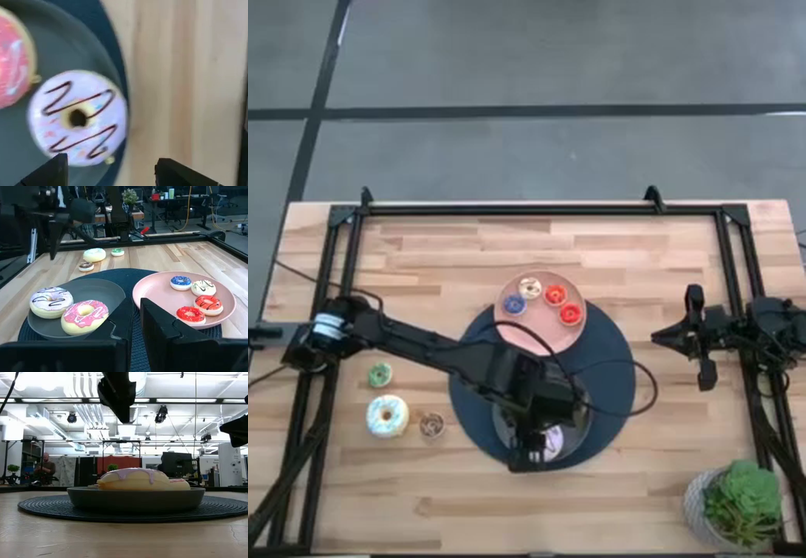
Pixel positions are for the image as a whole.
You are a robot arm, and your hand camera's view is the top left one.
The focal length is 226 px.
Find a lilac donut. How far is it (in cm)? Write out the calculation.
Position in the image: (77, 118)
Endpoints: (28, 118), (127, 118)
Apparent size = 127 - 28 = 99 px
Physical size: about 7.8 cm
Distance = focal length * physical size / apparent size = 226 * 7.8 / 99 = 17.8 cm
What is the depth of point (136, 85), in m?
0.221
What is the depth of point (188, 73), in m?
0.228
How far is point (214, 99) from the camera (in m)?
0.238
